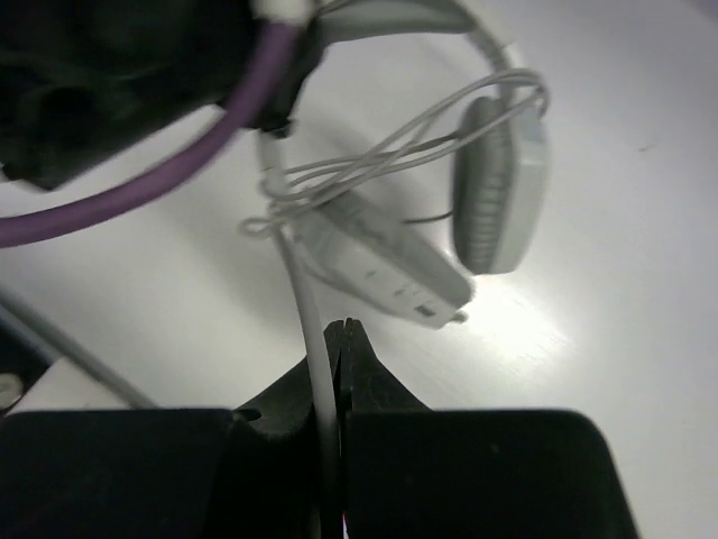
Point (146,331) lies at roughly 407 mm from the camera.
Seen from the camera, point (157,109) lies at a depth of 152 mm.
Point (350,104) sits 457 mm from the camera.
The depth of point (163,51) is 127 mm.
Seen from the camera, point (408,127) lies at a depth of 453 mm.
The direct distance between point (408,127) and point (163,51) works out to 354 mm.
